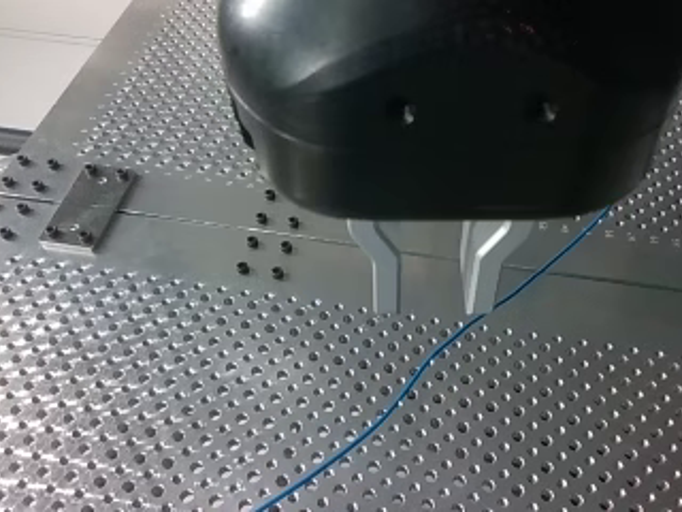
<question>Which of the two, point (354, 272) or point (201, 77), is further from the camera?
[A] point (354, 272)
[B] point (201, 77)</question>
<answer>[B] point (201, 77)</answer>
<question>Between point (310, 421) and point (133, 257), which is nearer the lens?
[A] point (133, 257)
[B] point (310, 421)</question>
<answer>[B] point (310, 421)</answer>
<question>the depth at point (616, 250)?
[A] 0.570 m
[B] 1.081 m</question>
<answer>[A] 0.570 m</answer>
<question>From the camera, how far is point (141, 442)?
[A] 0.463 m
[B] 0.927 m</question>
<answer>[A] 0.463 m</answer>
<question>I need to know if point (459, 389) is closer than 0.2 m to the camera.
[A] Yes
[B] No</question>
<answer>[B] No</answer>
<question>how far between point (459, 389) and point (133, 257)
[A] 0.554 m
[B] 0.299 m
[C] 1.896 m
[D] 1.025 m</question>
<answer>[B] 0.299 m</answer>
